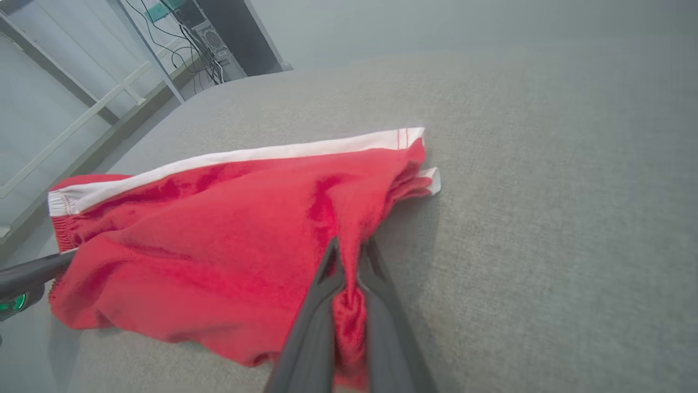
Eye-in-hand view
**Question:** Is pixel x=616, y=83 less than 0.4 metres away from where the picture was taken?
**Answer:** Yep

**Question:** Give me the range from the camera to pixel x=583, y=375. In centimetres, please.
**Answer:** Approximately 9.7 centimetres.

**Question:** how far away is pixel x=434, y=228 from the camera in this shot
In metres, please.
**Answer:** 0.159 metres, roughly.

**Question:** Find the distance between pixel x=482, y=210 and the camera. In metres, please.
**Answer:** About 0.154 metres.

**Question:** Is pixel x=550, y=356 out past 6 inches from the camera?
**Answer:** Nope

